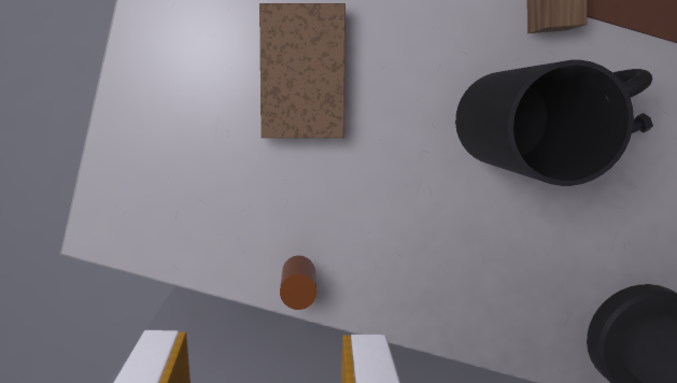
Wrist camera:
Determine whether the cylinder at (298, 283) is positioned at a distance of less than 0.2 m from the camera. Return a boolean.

false

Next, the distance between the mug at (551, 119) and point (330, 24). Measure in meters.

0.180 m

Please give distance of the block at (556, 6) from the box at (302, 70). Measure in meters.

0.181 m

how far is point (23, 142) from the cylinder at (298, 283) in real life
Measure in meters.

1.121 m

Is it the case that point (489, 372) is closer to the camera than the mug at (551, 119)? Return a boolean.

false

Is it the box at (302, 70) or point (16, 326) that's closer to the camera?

the box at (302, 70)

